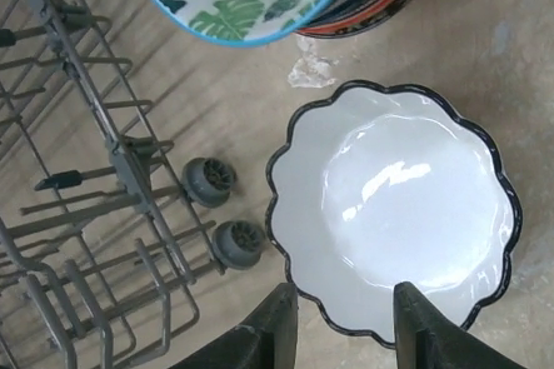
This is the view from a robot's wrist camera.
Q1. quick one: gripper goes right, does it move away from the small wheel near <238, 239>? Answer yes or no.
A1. Yes.

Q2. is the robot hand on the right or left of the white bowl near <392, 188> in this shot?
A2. Left.

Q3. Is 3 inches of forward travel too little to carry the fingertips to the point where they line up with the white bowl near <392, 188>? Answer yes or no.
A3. Yes.

